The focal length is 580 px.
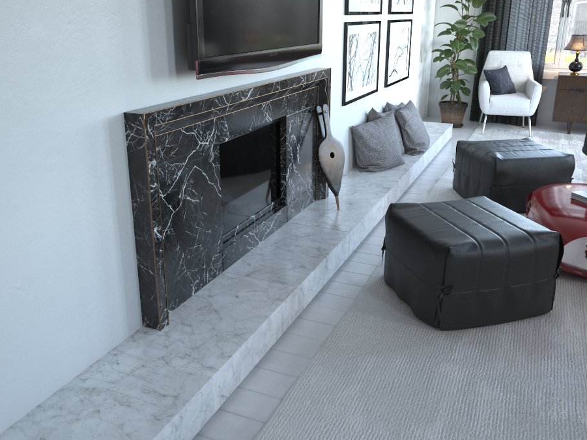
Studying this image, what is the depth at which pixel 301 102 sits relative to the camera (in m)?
3.02

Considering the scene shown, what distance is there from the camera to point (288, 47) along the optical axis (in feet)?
8.44

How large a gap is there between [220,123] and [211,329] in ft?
2.65

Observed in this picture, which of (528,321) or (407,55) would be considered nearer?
(528,321)

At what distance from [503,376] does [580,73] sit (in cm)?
498

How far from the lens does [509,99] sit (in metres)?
5.82

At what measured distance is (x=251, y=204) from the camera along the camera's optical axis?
2.76m

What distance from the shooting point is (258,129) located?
8.90 feet

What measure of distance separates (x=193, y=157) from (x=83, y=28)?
66 centimetres

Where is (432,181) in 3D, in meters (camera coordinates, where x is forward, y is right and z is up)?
(4.36, 1.06, 0.29)

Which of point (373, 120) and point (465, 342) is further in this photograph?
point (373, 120)

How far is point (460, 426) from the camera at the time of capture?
5.95ft

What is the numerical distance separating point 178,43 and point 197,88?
0.67 ft

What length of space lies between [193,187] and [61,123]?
0.67 metres

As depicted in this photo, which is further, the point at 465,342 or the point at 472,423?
the point at 465,342

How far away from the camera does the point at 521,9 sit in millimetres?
6092

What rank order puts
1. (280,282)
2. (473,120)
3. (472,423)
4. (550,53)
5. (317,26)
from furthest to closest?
(473,120) → (550,53) → (317,26) → (280,282) → (472,423)

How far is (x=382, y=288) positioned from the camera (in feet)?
8.79

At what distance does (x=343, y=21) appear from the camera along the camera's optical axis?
11.6 feet

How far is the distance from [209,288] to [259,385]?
509 mm

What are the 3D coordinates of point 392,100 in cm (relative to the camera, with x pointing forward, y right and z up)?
(493, 85, 103)

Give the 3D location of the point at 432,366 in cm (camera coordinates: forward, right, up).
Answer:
(210, 50, -53)

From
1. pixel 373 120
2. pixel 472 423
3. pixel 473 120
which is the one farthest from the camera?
pixel 473 120
